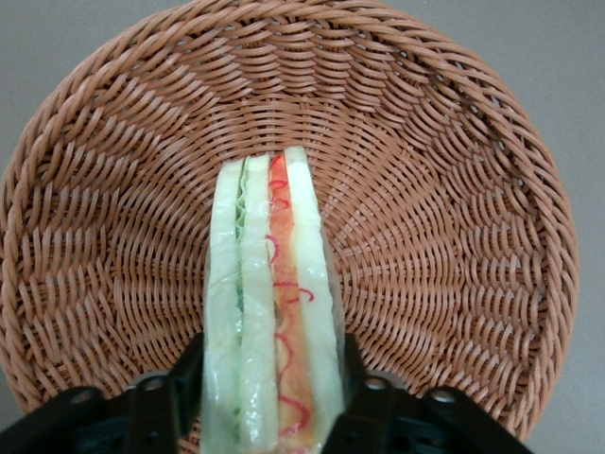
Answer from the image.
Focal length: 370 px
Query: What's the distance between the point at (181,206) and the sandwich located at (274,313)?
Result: About 0.108 m.
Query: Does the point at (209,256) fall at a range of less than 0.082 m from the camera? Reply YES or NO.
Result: NO.
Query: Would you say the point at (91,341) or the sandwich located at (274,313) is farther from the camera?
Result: The point at (91,341).
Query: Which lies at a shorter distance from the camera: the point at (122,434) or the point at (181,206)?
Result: The point at (122,434).
